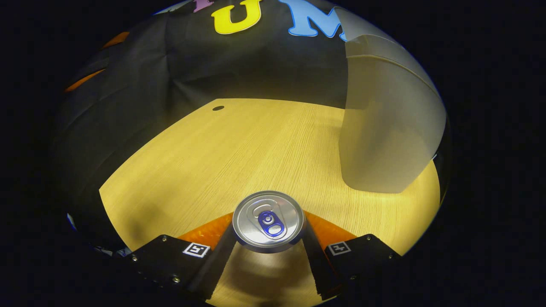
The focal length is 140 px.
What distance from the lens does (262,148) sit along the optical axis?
1.007ft

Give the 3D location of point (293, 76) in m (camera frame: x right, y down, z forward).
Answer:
(0.094, -0.358, 0.445)

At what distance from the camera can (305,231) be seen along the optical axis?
110 mm

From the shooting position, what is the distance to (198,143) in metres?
0.339

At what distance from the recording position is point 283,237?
0.328ft

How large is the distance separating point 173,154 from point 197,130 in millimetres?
129

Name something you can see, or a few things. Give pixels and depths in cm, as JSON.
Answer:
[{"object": "square black-and-white marker", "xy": [338, 247], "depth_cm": 6.0}, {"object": "light wooden table", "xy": [239, 145], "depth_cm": 32.3}]

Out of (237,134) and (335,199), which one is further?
(237,134)

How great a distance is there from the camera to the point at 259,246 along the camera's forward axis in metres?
0.095

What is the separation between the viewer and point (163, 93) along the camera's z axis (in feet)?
1.806

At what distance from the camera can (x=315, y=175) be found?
244 mm

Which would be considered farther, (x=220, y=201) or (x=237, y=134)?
(x=237, y=134)

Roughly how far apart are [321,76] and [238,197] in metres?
0.524

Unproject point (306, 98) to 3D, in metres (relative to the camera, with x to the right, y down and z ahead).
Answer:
(0.152, -0.272, 0.504)

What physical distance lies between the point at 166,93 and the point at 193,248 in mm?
938

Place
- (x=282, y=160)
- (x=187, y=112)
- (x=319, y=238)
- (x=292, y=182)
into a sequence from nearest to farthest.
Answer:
(x=319, y=238), (x=292, y=182), (x=282, y=160), (x=187, y=112)

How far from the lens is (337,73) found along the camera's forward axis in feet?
1.201

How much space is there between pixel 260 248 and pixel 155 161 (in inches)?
15.49
